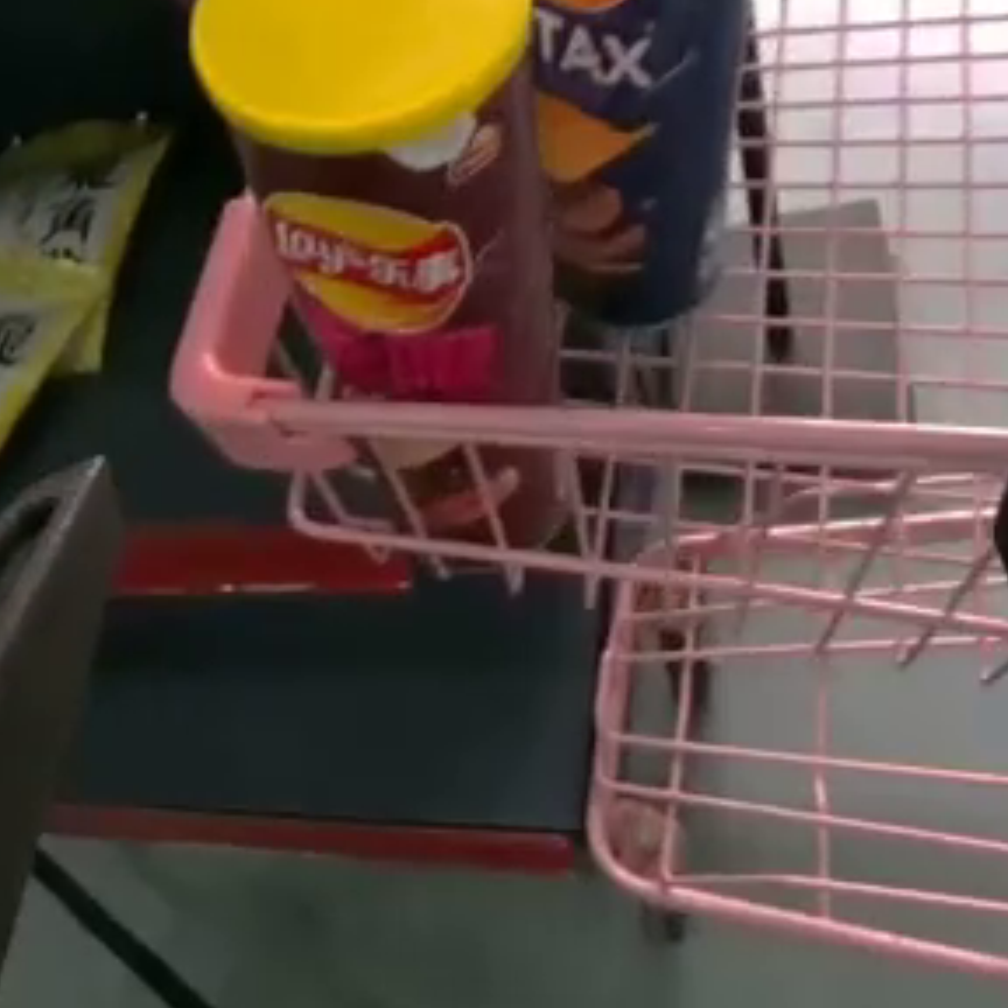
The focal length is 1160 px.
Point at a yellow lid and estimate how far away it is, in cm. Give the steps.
Pixel: (365, 1)
Opposite edges: (194, 31), (526, 31)
Size in pixels = 526 - 194 = 332 px
Real size ≈ 6.7 cm
Distance from the camera = focal length · real size / size in pixels = 1160 · 6.7 / 332 = 23.4 cm
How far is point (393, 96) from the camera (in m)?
0.217
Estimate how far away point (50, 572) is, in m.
0.102
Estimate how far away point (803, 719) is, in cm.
93.8
